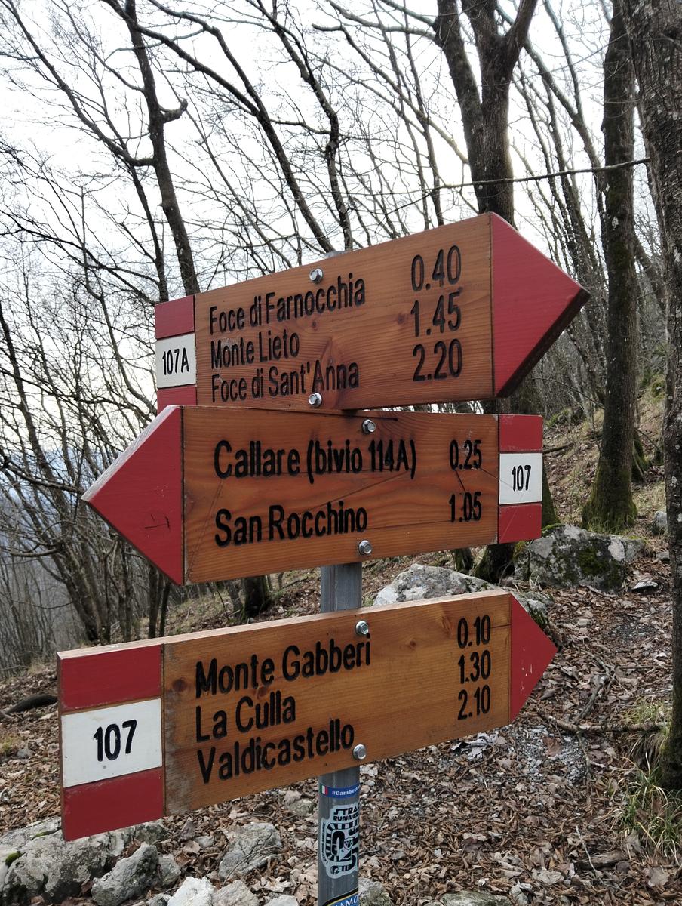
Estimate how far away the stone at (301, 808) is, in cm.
275.0
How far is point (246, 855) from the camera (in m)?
2.435
